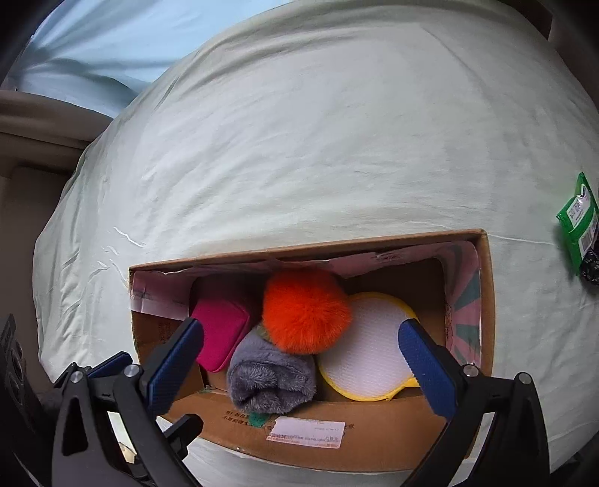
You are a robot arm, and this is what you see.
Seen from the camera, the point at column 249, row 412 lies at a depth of 19 centimetres.
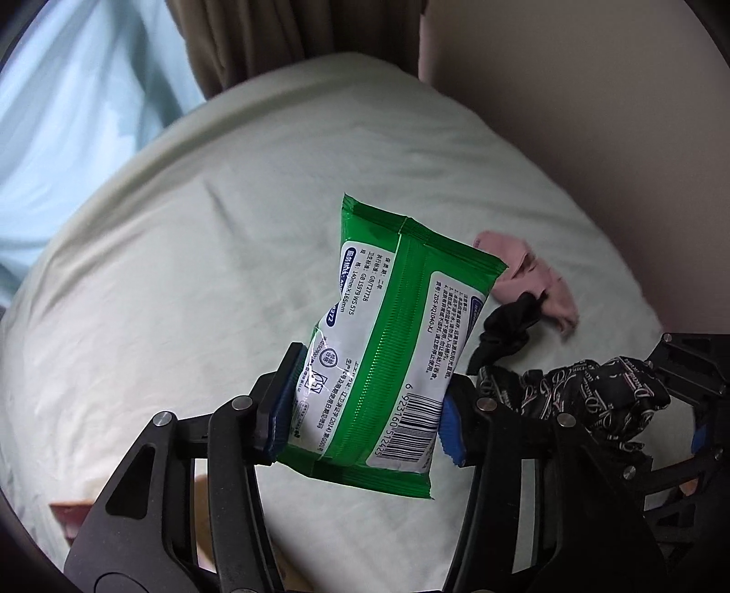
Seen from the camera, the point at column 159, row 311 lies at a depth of 24 centimetres.
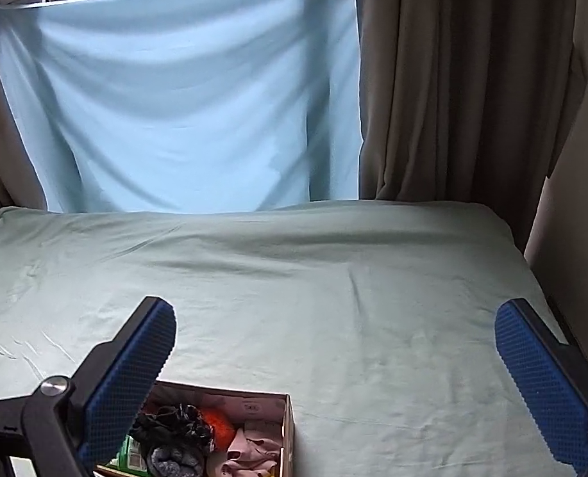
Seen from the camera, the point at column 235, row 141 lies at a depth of 112 centimetres.
